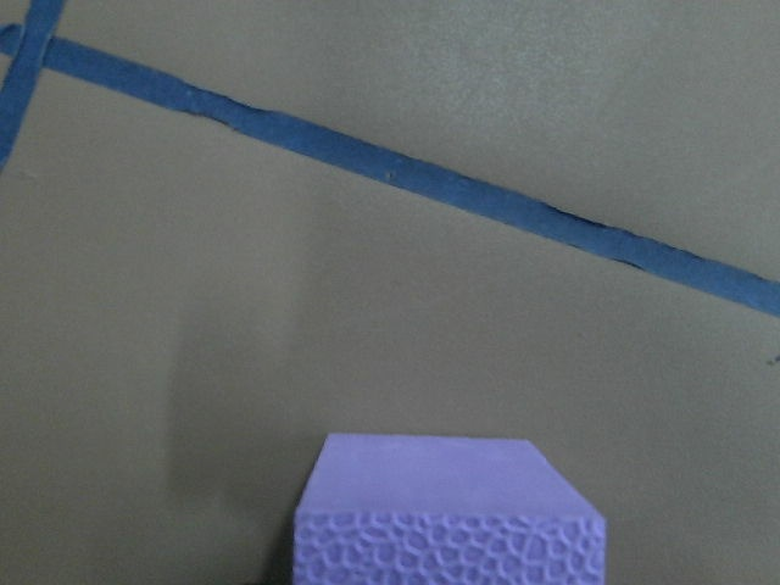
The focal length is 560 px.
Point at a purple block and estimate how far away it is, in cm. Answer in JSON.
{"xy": [399, 508], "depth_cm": 11.0}
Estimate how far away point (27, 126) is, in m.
0.17
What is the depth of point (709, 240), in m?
0.17
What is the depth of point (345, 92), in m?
0.17
